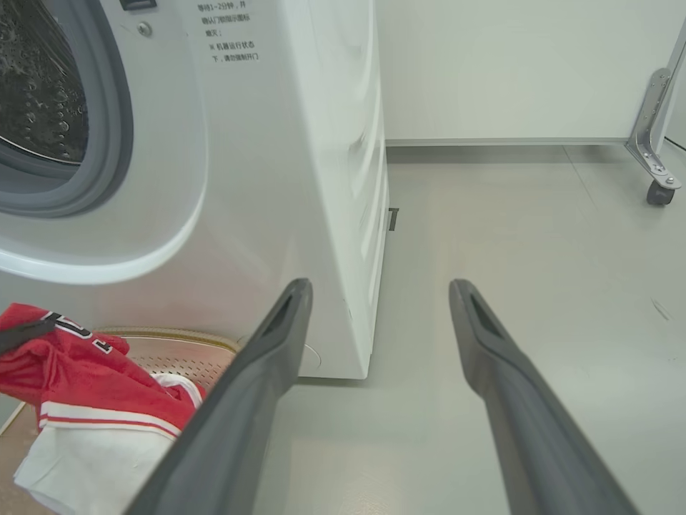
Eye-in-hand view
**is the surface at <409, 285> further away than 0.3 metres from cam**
Yes.

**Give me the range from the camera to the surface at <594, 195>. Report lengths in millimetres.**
763 millimetres.

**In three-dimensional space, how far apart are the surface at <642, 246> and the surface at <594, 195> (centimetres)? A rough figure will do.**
18 centimetres.

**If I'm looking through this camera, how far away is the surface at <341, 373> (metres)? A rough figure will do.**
0.47 metres.

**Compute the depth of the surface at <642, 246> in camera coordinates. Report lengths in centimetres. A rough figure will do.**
63 centimetres.

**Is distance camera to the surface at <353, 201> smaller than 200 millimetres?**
No.

